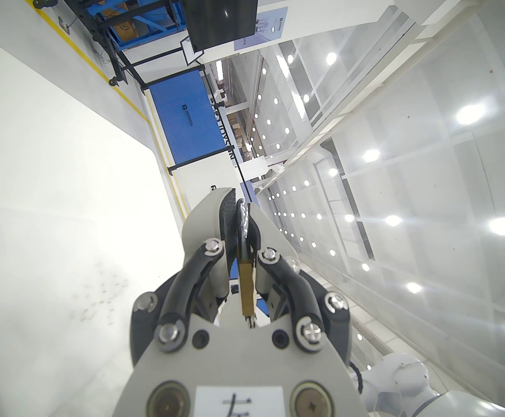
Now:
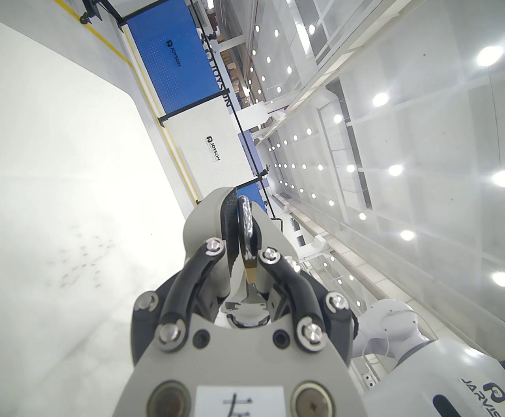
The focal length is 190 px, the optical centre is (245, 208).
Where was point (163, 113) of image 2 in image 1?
[173, 163]
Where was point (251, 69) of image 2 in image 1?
[253, 129]
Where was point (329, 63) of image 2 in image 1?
[322, 126]
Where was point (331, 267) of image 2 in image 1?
hidden
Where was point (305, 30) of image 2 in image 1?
[301, 99]
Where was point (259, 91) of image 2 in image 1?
[260, 147]
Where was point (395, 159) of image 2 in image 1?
[391, 210]
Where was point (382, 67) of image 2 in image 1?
[370, 129]
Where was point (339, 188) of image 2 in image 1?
[339, 237]
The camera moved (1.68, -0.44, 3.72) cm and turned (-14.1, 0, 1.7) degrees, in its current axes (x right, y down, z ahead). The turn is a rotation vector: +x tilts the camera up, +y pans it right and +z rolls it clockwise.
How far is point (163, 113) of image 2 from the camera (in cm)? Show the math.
Match in image 1: (173, 163)
Lens distortion: small
Corrected for the turn = (173, 163) rotated by (14.1, 0, -1.7) degrees = (164, 112)
Shift in x = 164 - 163 = 1 px, too small to triangulate
Depth by eye ≈ 282.2 cm
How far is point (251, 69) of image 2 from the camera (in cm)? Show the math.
Match in image 1: (253, 129)
Lens distortion: small
Corrected for the turn = (253, 129) rotated by (14.1, 0, -1.7) degrees = (251, 66)
Shift in y = 66 - 69 = -3 px, too small to triangulate
Depth by eye ≈ 713.9 cm
